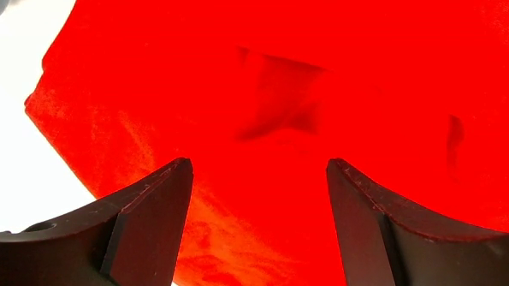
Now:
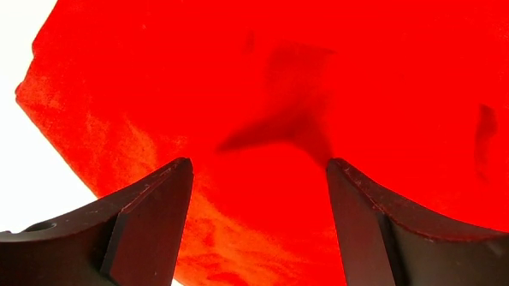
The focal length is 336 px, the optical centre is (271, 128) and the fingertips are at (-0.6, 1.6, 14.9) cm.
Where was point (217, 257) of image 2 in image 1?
[213, 258]
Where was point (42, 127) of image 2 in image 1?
[49, 135]
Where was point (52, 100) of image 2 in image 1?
[59, 111]
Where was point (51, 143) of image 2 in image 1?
[57, 150]
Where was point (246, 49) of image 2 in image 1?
[242, 64]
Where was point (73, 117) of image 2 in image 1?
[78, 127]
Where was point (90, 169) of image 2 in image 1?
[92, 175]
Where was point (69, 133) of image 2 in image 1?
[74, 141]
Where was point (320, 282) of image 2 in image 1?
[310, 281]
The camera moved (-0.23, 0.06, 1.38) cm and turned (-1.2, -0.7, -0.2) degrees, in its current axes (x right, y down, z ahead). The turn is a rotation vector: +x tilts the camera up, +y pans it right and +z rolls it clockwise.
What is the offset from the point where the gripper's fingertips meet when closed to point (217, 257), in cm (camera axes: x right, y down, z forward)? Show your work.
In image 1: (213, 258)
Lens distortion: small
Corrected for the turn = (213, 258) rotated by (1.2, 0.7, 0.2) degrees = (217, 250)
Shift in y = 250 − 257 = -7 px, too small to triangulate
Estimated depth ≈ 20.4 cm
Right of the camera = (x − centre x) × depth / focal length = (217 − 271) × 20.4 / 336 = -3.3 cm
Down from the camera = (y − centre y) × depth / focal length = (257 − 128) × 20.4 / 336 = 7.8 cm
From the fingertips = (right, down, depth) − fingertips = (-3.3, 7.8, 20.4) − (-0.6, 1.6, 14.9) = (-2.7, 6.2, 5.5) cm
Between the fingers? no
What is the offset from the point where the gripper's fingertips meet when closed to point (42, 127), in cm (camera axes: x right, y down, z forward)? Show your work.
In image 1: (49, 135)
Lens distortion: small
Corrected for the turn = (49, 135) rotated by (1.2, 0.7, 0.2) degrees = (55, 127)
Shift in x = 55 − 42 = 13 px
Pixels from centre = 55 − 271 = -216 px
Depth = (focal length × move right − pixels from centre × move ahead) / shift = (336 × (-0.23) − (-216) × 1.38) / 13 = (-77.28 − (-298.08)) / 13 = 220.8 / 13 = 17.0 cm
Right of the camera = (x − centre x) × depth / focal length = (42 − 271) × 17.0 / 336 = -11.6 cm
Down from the camera = (y − centre y) × depth / focal length = (127 − 128) × 17.0 / 336 = -0.1 cm
From the fingertips = (right, down, depth) − fingertips = (-11.6, -0.1, 17.0) − (-0.6, 1.6, 14.9) = (-11.0, -1.7, 2.1) cm
Between the fingers? no
